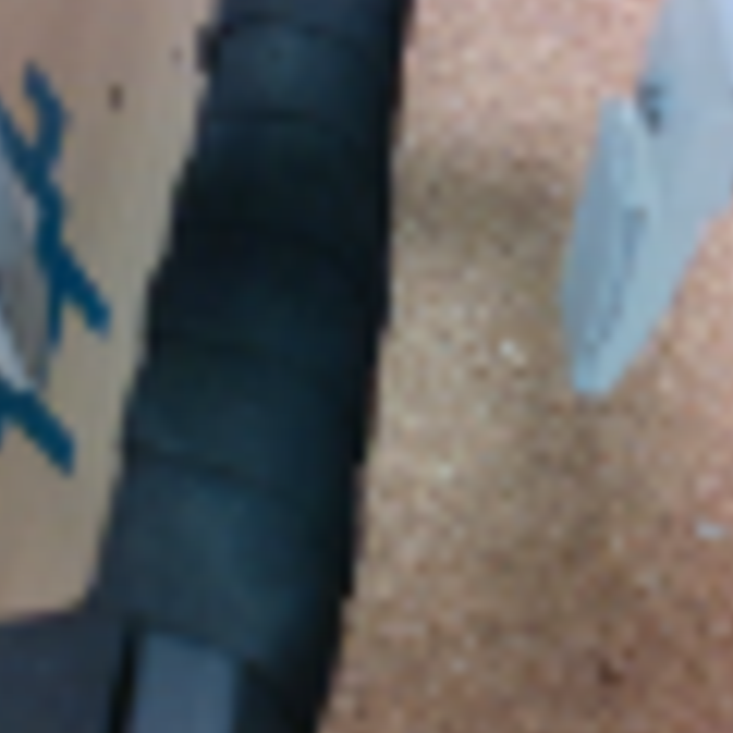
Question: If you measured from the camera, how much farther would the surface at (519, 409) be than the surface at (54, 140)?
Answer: ~6.9 cm

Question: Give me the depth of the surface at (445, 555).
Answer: ~29.4 cm

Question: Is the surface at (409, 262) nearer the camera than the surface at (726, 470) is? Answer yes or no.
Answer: No

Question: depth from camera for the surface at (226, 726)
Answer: ~12.6 cm

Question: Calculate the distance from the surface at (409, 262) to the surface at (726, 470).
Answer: ~10.0 cm

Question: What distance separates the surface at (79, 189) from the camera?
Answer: ~25.0 cm

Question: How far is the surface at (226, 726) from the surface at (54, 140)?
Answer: ~14.6 cm

